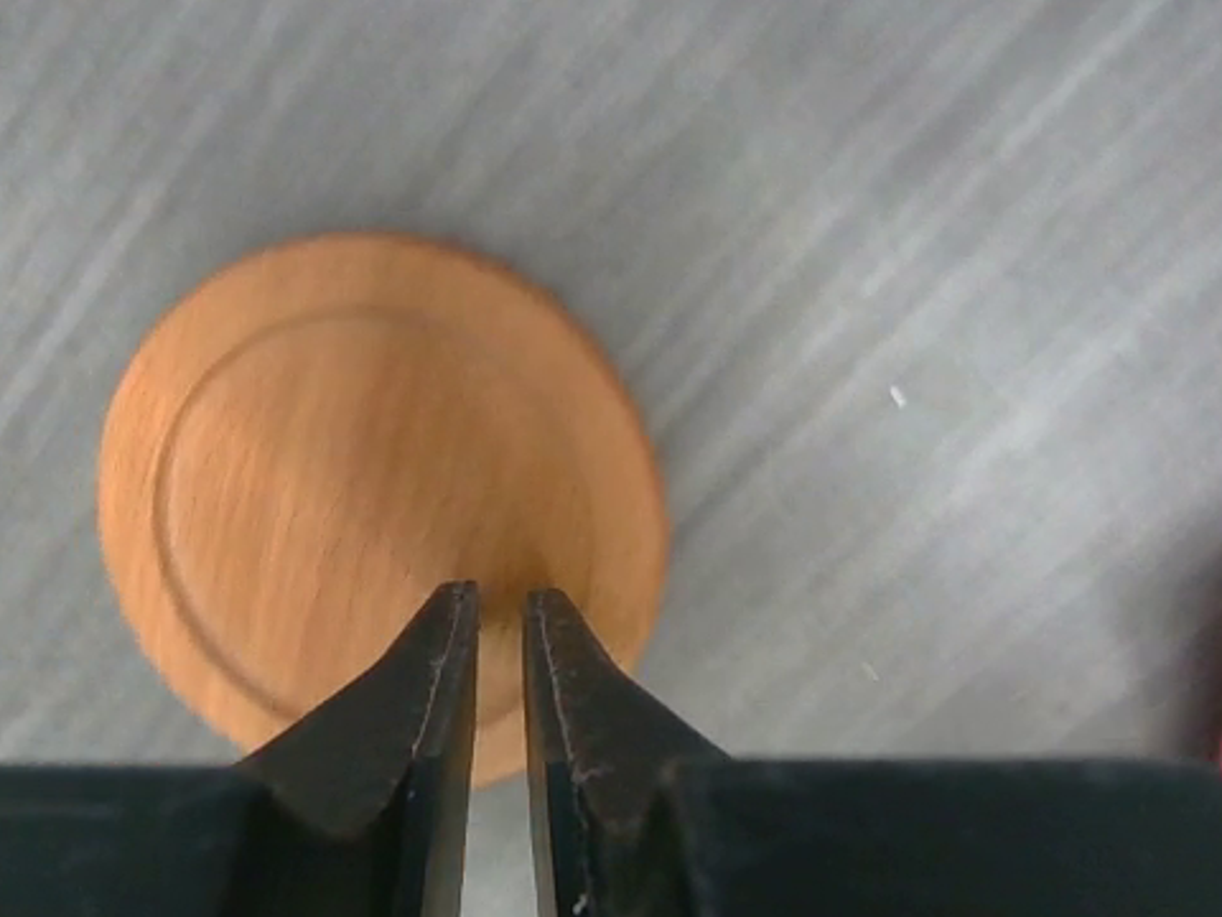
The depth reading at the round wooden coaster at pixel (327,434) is 5.9 in.
